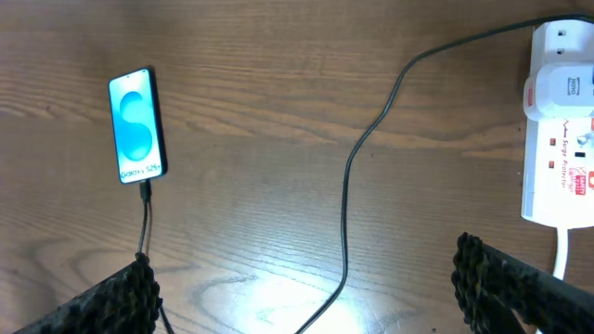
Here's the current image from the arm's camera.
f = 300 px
What's the real length of the phone at (139, 139), longest dimension?
[A] 16 cm
[B] 8 cm
A

Work out how far the phone at (139, 139) is from the camera's viewpoint.
[A] 28 cm
[B] 94 cm
[C] 63 cm
[D] 42 cm
D

